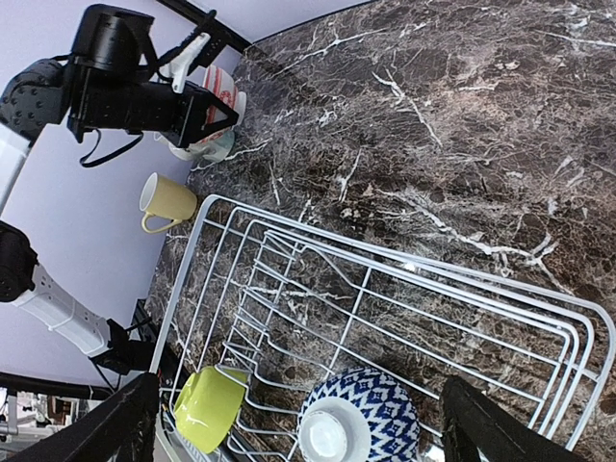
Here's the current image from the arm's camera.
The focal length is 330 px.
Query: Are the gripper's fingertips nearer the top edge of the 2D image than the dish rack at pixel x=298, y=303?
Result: No.
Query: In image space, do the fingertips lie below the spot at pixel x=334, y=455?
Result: No.
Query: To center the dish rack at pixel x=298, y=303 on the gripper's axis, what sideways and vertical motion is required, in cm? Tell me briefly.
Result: The gripper should go 0.2 cm left and 16.0 cm down.
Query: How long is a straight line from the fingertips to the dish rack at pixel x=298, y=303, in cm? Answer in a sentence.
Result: The dish rack at pixel x=298, y=303 lies roughly 30.0 cm from the fingertips.
